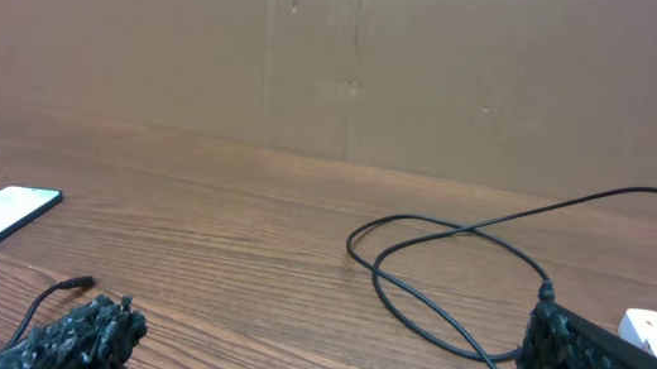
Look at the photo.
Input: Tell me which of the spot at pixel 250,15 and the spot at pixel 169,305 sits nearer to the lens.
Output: spot at pixel 169,305
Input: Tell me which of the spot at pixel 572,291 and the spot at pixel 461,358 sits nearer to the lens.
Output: spot at pixel 461,358
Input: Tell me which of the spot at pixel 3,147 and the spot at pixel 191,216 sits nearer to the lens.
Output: spot at pixel 191,216
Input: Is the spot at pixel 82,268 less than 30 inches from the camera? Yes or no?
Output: yes
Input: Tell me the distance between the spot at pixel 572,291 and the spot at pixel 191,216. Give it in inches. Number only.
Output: 16.4
